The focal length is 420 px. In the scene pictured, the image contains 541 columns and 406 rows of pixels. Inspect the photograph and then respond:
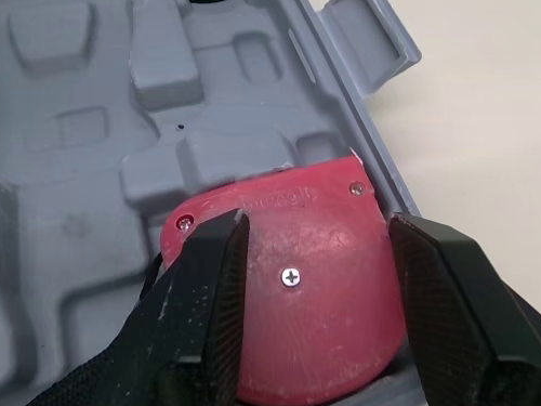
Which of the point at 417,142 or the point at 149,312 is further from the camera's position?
the point at 417,142

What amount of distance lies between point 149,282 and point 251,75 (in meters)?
0.08

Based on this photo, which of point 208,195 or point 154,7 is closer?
point 208,195

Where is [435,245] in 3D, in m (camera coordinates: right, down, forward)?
(0.033, 0.009, 0.084)

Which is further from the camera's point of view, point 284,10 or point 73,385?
point 284,10

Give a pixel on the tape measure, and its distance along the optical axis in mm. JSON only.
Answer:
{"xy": [304, 256], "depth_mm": 101}

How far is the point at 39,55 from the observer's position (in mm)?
141

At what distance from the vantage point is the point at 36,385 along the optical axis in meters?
0.10

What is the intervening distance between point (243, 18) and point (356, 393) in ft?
0.43

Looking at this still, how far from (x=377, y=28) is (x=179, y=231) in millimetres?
85

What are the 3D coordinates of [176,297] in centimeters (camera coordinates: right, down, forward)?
(-1.6, 1.6, 7.1)

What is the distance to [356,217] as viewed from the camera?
0.353 ft

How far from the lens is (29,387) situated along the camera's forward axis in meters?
0.10

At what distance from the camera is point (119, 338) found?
65 mm

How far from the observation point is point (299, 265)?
9.9 centimetres

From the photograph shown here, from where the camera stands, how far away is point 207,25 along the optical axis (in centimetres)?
15.3

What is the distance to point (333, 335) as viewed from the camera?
0.09 metres
